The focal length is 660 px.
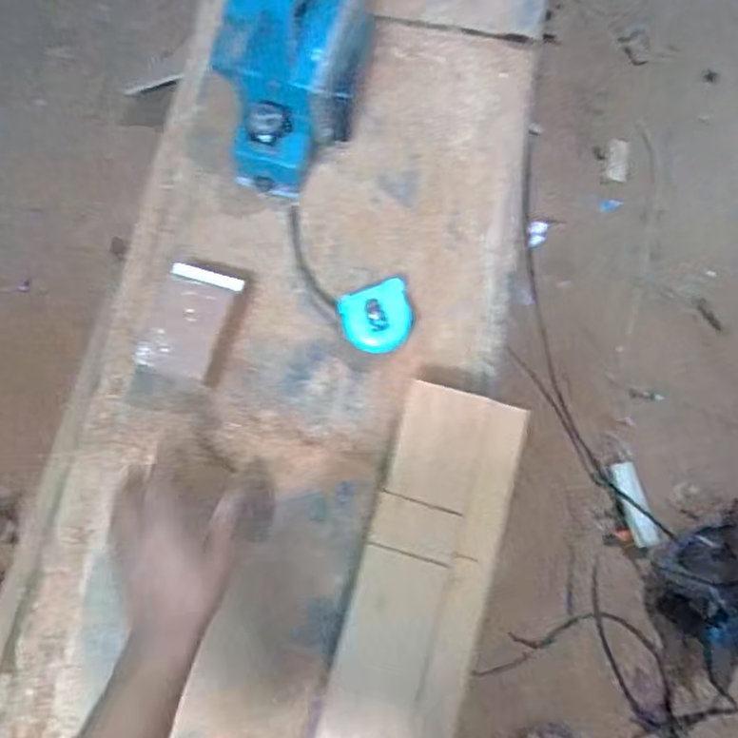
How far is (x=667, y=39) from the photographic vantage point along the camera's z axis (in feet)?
4.947

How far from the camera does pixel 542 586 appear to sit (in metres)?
1.219

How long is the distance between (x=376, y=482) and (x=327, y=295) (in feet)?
0.648

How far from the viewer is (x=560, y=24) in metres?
1.537

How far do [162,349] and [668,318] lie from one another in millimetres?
1081

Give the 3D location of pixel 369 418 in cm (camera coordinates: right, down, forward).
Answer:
(0.0, 5.0, 66.0)

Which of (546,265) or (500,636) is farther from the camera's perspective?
(546,265)

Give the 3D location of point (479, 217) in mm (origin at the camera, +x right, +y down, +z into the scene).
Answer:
(116, -159, 694)

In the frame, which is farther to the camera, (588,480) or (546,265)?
(546,265)

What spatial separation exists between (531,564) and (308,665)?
27.83 inches

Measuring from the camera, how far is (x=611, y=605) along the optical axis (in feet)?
3.923

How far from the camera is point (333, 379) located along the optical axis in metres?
0.667

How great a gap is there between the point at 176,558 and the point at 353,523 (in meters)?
0.191

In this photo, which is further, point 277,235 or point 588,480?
point 588,480

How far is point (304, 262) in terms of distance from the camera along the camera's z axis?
0.694 metres

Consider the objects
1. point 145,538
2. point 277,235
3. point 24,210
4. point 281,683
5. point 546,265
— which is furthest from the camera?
point 24,210

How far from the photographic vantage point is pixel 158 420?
0.661 metres

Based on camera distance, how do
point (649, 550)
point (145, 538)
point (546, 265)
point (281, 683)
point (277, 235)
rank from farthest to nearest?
point (546, 265) → point (649, 550) → point (277, 235) → point (281, 683) → point (145, 538)

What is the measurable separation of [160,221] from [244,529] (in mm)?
338

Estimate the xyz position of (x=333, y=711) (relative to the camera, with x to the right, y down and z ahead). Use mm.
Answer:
(-30, 292, 564)

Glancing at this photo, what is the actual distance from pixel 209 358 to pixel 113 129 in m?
1.257

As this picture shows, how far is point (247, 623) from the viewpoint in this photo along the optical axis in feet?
2.059

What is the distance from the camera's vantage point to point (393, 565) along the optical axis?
583 mm
